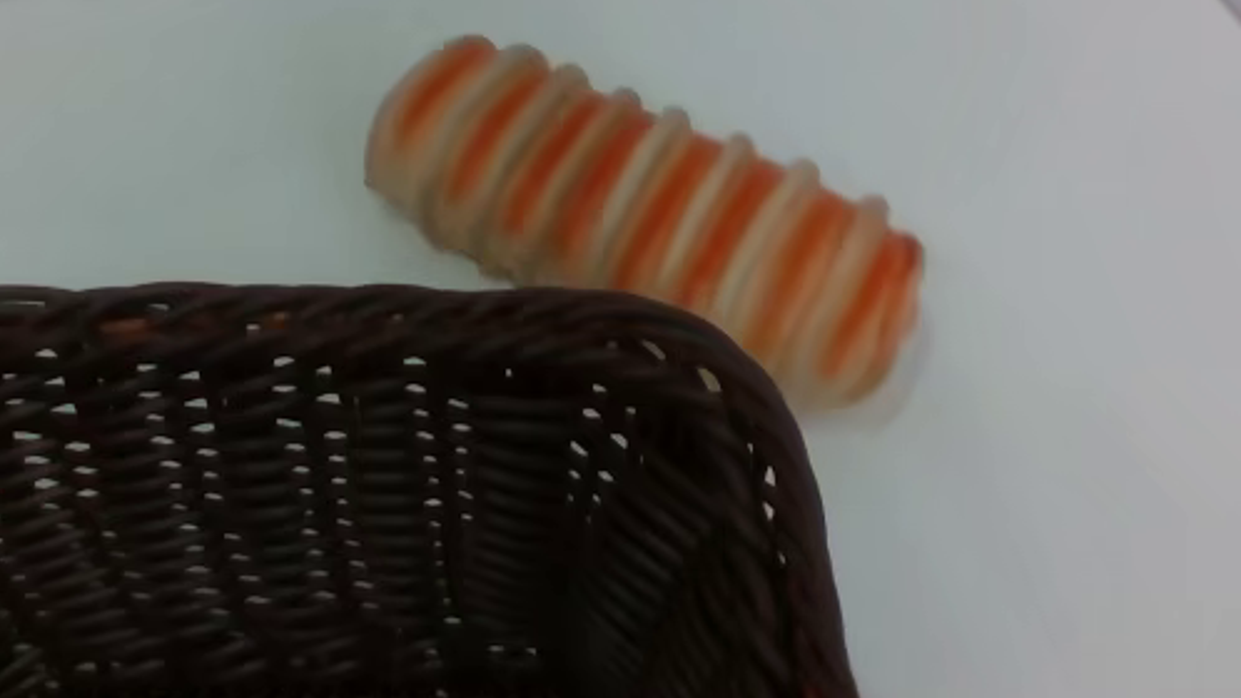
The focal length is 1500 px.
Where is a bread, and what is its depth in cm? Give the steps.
Position in the image: (659, 215)
Edges: (382, 107), (912, 330)
Apparent size = √((912 - 382)² + (330 - 107)²) = 575 px
Physical size ≈ 13.9 cm
Distance from the camera = focal length × physical size / apparent size = 1500 × 13.9 / 575 = 36.3 cm
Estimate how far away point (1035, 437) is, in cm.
37.0
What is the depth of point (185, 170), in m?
0.40
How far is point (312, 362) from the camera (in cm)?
25.4
